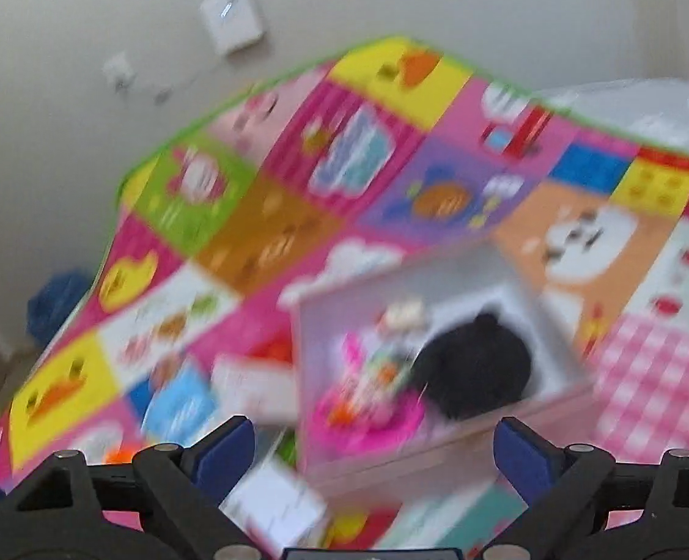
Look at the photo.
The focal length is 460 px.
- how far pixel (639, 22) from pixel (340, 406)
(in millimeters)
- 1267 millimeters
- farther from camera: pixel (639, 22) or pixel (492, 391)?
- pixel (639, 22)
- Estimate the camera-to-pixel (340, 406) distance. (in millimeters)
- 327 millimeters
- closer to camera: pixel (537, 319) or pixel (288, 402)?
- pixel (537, 319)
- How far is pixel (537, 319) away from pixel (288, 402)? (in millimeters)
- 224 millimeters
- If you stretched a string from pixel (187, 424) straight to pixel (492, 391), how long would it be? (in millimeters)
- 242 millimeters
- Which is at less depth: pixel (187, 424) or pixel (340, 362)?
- pixel (187, 424)
